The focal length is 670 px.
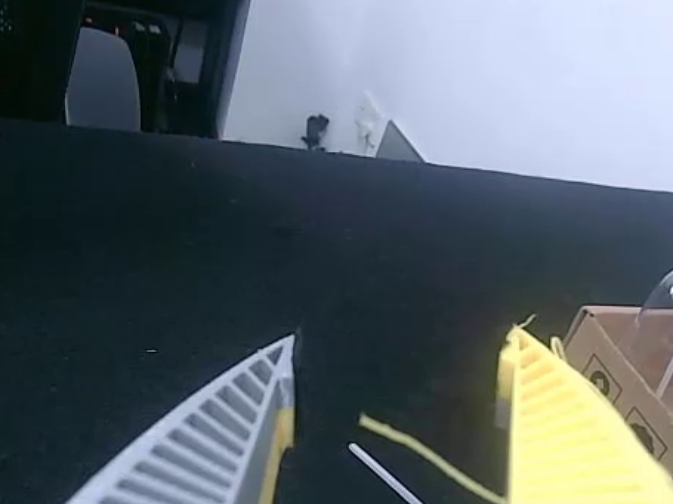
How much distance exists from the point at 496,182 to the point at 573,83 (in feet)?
1.929

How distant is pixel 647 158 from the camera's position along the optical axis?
0.910 metres

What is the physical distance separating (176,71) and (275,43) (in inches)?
12.31

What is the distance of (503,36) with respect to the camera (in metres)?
1.252

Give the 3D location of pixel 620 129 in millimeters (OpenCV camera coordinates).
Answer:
(413, -178, 958)

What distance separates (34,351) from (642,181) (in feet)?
2.775

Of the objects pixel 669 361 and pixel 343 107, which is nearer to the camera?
pixel 669 361

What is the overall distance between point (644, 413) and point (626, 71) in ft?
2.606

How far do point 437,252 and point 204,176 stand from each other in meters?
0.160

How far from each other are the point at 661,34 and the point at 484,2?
49.2 centimetres

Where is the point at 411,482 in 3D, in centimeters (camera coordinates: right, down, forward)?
(3.1, 9.6, 28.1)

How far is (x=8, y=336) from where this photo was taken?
28.9 cm

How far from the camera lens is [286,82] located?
2.056 metres

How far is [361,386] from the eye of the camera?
1.048ft

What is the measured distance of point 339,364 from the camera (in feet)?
1.074

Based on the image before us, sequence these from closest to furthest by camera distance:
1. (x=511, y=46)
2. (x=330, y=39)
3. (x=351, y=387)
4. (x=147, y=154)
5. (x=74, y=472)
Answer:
(x=74, y=472) → (x=351, y=387) → (x=147, y=154) → (x=511, y=46) → (x=330, y=39)

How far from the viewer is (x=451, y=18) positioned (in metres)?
1.434

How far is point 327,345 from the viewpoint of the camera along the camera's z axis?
1.104ft

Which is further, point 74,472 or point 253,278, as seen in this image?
point 253,278

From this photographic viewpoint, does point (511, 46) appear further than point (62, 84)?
Yes

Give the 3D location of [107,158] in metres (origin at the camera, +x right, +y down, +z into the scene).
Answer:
(-0.143, -0.058, 0.428)

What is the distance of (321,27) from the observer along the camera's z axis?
194.8 cm

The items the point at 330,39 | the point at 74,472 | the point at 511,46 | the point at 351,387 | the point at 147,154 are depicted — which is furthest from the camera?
the point at 330,39
